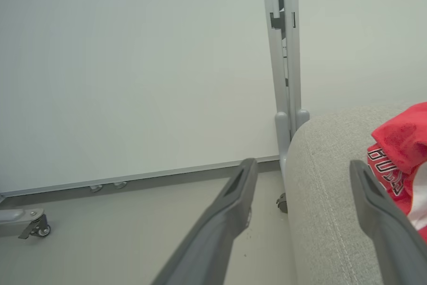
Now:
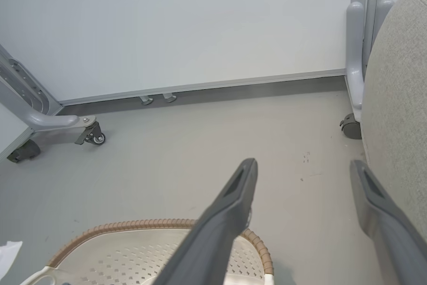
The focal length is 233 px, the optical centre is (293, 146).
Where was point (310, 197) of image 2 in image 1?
[252, 271]
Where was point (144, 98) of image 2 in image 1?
[93, 186]
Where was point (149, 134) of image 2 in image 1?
[97, 223]
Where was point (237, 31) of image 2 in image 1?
[188, 131]
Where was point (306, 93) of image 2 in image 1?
hidden
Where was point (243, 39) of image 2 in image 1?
[193, 137]
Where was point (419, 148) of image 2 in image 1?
[299, 238]
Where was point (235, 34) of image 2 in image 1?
[186, 134]
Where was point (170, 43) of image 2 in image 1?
[127, 141]
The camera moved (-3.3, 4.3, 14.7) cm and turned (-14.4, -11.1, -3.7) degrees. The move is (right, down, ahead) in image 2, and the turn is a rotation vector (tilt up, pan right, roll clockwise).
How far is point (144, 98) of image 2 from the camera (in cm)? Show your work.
In image 1: (93, 186)
Lens distortion: too large to triangulate
Depth by eye: about 77.1 cm
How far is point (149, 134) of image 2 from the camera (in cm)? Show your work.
In image 1: (97, 223)
Lens distortion: too large to triangulate
Depth by eye: about 67.5 cm
